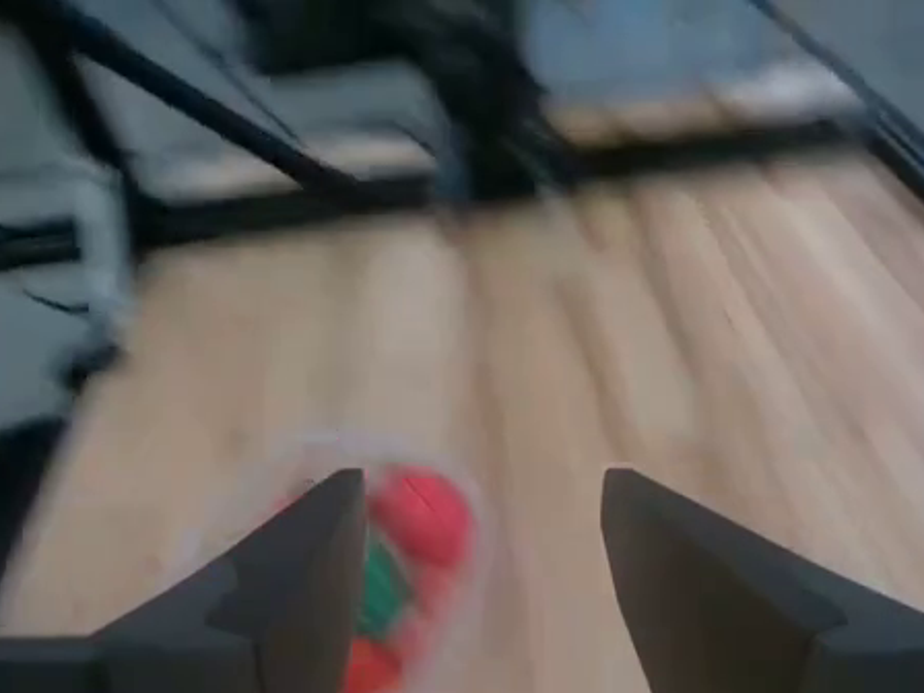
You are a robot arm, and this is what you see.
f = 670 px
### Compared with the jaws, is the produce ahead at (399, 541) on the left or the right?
left

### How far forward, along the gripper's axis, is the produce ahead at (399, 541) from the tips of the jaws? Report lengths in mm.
219

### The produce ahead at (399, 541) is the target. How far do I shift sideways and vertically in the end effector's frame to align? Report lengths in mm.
left by 29; down by 161

